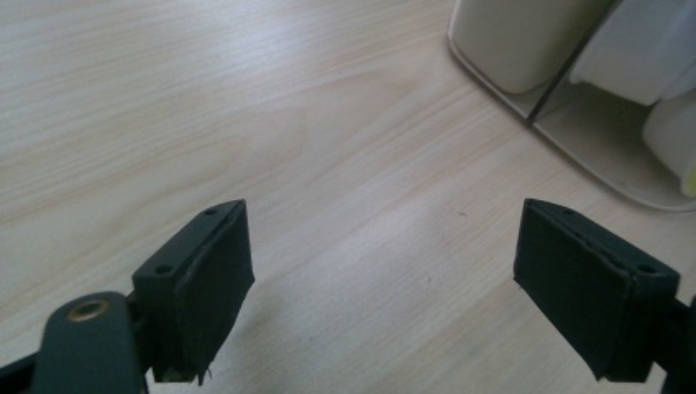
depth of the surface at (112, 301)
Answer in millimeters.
62mm

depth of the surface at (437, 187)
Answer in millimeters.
147mm

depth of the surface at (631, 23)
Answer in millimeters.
117mm

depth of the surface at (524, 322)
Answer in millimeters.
121mm

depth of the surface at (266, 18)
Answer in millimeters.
197mm

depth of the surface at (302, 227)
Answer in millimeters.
134mm

